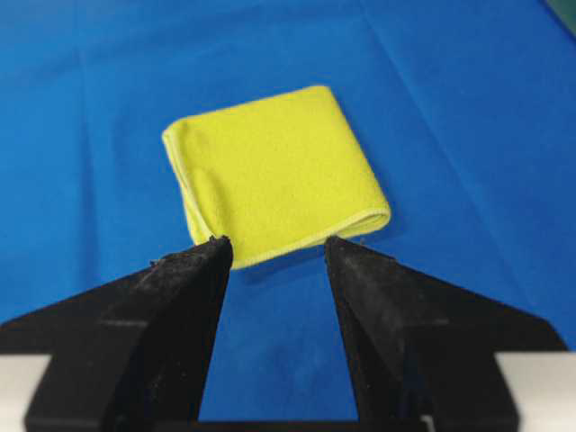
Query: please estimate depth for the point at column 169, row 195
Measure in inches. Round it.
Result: Roughly 18 inches from the viewpoint.
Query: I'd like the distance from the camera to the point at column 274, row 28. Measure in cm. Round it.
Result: Estimated at 58 centimeters.
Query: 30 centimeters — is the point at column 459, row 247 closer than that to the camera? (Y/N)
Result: N
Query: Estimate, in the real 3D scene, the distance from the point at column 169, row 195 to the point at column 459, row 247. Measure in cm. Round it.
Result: ~22 centimeters
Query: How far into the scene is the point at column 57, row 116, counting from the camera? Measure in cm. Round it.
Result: I'd estimate 53 centimeters.
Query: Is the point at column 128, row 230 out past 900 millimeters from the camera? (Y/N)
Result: N
